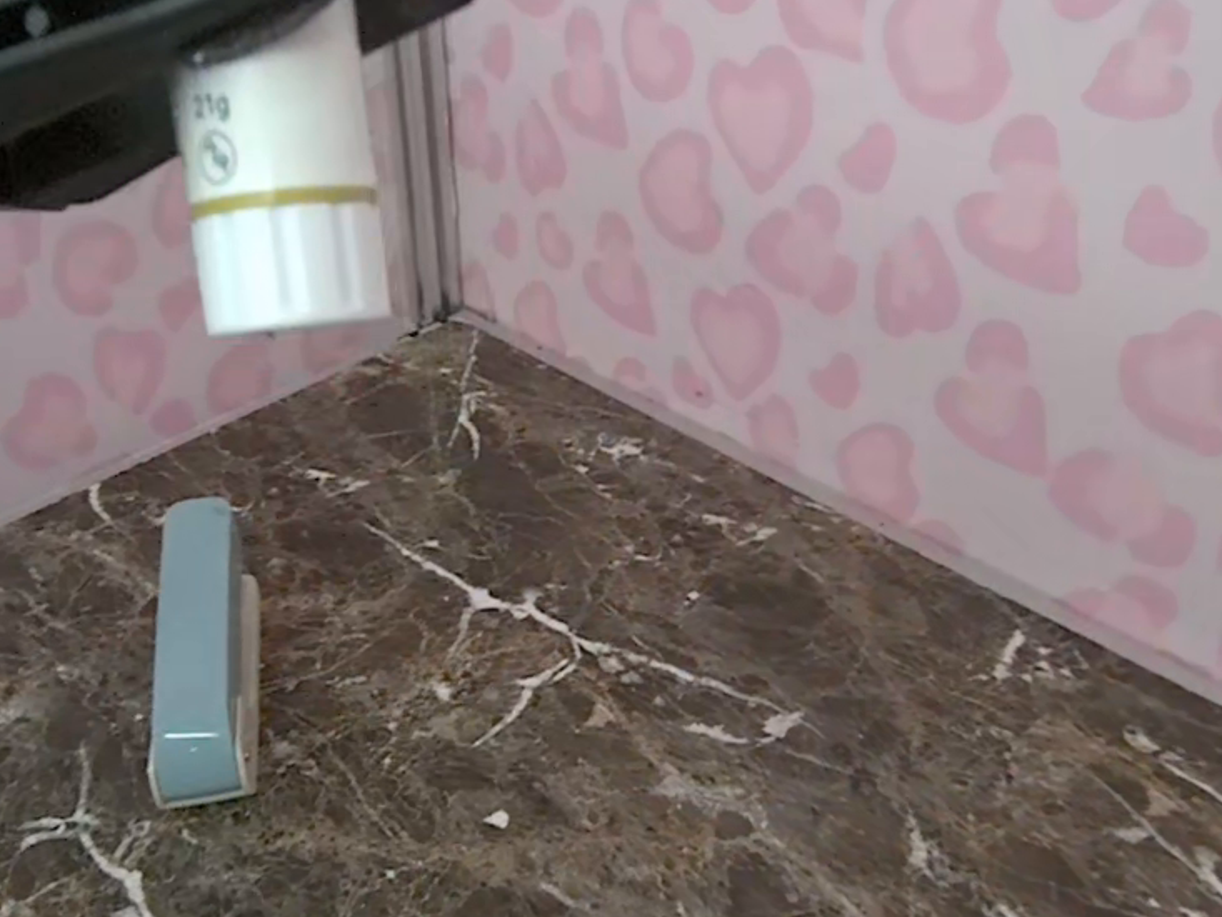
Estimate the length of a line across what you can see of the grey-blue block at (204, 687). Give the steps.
Real size ≈ 14.8 cm
Endpoints: (204, 499), (204, 804)
Apparent size = 804 − 499 = 305 px
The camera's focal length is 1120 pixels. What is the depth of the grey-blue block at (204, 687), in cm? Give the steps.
Depth = focal length × real size / apparent size = 1120 × 14.8 / 305 = 54.3 cm
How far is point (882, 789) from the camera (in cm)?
50.2
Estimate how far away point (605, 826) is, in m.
0.490
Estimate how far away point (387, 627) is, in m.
0.590
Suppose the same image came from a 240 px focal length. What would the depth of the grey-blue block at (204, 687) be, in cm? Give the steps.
Depth = focal length × real size / apparent size = 240 × 14.8 / 305 = 11.6 cm
